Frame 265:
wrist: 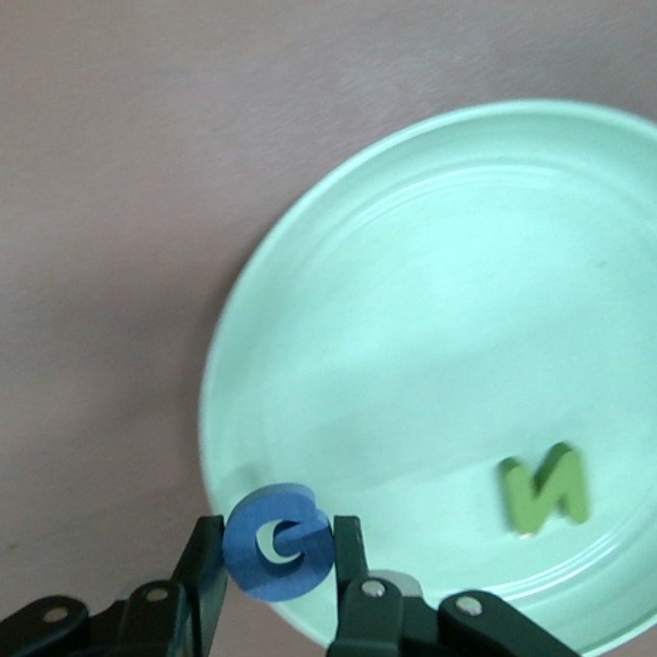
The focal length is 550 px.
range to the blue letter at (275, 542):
15.0cm
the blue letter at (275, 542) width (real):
3.0cm
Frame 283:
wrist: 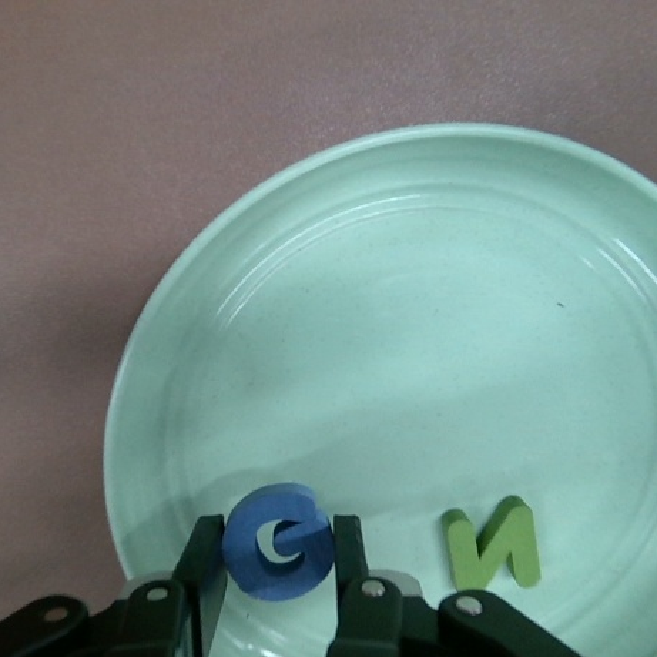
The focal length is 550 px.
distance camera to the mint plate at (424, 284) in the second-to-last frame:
18.8cm
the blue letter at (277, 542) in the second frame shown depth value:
15.2cm
